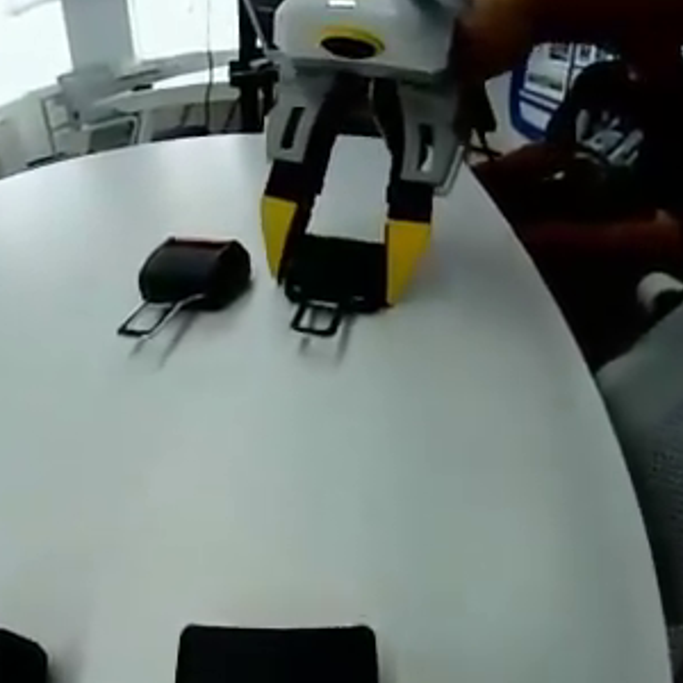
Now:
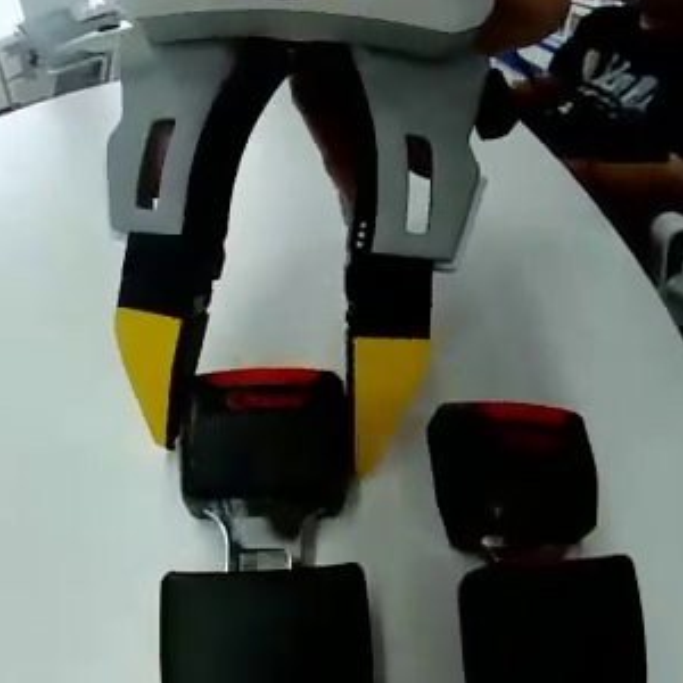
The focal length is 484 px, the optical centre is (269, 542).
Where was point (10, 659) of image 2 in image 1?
out of view
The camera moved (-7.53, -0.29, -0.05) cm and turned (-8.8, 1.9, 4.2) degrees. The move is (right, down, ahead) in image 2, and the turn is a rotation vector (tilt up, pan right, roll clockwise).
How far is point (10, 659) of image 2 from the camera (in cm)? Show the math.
In image 1: out of view, so can't triangulate
Depth by eye ~ 13.9 cm
